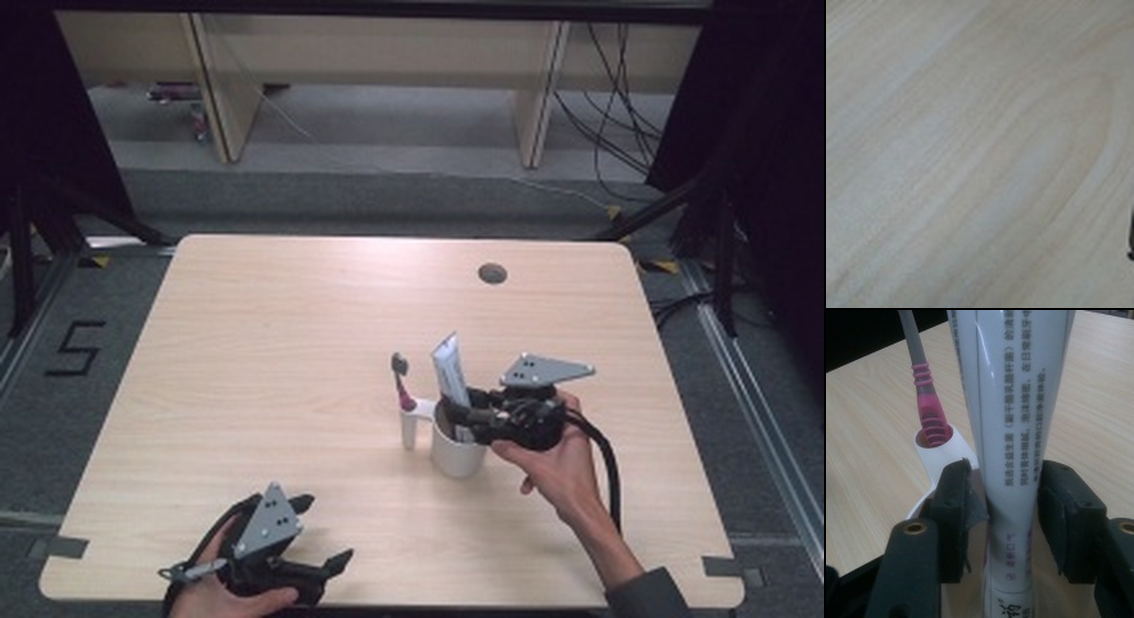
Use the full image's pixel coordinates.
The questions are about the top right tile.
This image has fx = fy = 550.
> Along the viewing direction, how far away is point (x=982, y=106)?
Point (x=982, y=106) sits about 17.1cm away.
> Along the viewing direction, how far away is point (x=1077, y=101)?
Point (x=1077, y=101) sits about 17.8cm away.
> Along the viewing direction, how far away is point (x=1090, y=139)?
Point (x=1090, y=139) sits about 17.1cm away.
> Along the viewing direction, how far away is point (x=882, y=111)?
Point (x=882, y=111) sits about 16.4cm away.
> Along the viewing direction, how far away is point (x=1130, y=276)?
Point (x=1130, y=276) sits about 14.9cm away.
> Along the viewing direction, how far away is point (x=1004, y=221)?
Point (x=1004, y=221) sits about 15.1cm away.
